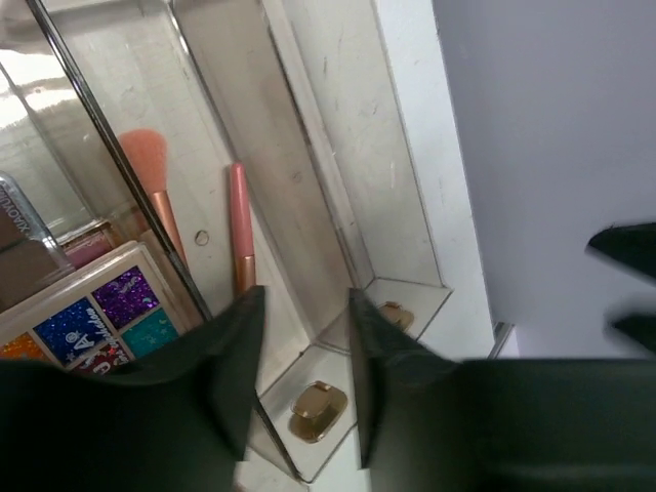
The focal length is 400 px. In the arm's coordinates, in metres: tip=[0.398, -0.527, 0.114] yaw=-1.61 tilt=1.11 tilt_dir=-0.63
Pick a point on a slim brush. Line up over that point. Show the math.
Slim brush: at (239, 220)
Where the gripper would land: (185, 276)
Gap right in the image: about 0.027 m
Gap up in the image: about 0.029 m
Image right, in the arm's axes = (cos(yaw), sin(yaw)) = (cos(-1.61), sin(-1.61)) = (-0.039, -0.999)
Image up, in the arm's axes = (-sin(yaw), cos(yaw)) = (0.999, -0.039)
Move = gap right * image right + gap up * image up = 0.027 * (-0.039, -0.999) + 0.029 * (0.999, -0.039) = (0.028, -0.028) m
New position = tip + move = (0.398, -0.527) + (0.028, -0.028) = (0.426, -0.555) m
Length of the move = sqrt(0.028^2 + (-0.028)^2) = 0.040 m
Lined up before the move (within 0.02 m)? 0.040 >= 0.02, so no
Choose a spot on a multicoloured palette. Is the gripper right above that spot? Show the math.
Multicoloured palette: at (87, 322)
Where the gripper would land: (185, 276)
Gap right in the image: about -0.062 m
Gap up in the image: about -0.006 m
Image right, in the arm's axes = (cos(yaw), sin(yaw)) = (cos(-1.61), sin(-1.61)) = (-0.039, -0.999)
Image up, in the arm's axes = (-sin(yaw), cos(yaw)) = (0.999, -0.039)
Move = gap right * image right + gap up * image up = -0.062 * (-0.039, -0.999) + (-0.006) * (0.999, -0.039) = (-0.004, 0.062) m
New position = tip + move = (0.398, -0.527) + (-0.004, 0.062) = (0.394, -0.465) m
Length of the move = sqrt((-0.004)^2 + 0.062^2) = 0.062 m
Lined up (within 0.02 m)? 0.062 >= 0.02, so no
